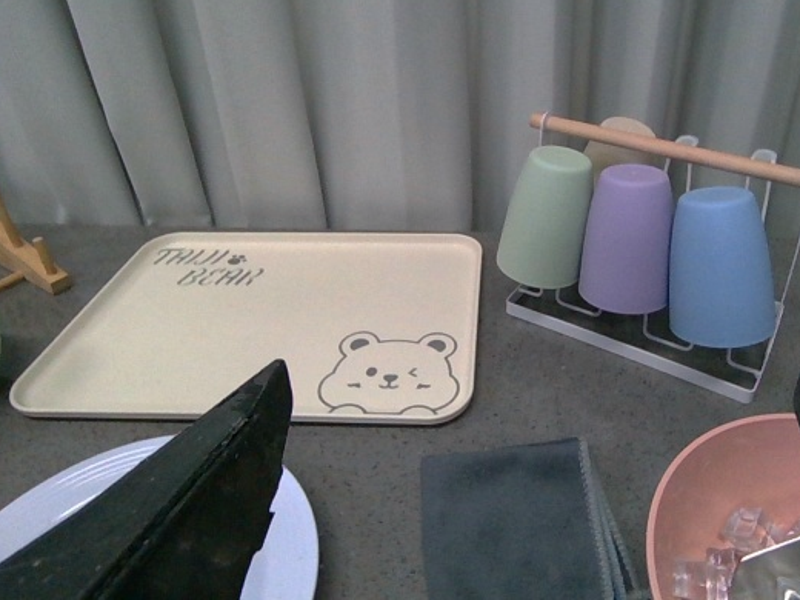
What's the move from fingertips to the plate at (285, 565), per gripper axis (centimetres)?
12.1 left; 27.2 down; 13.4 forward
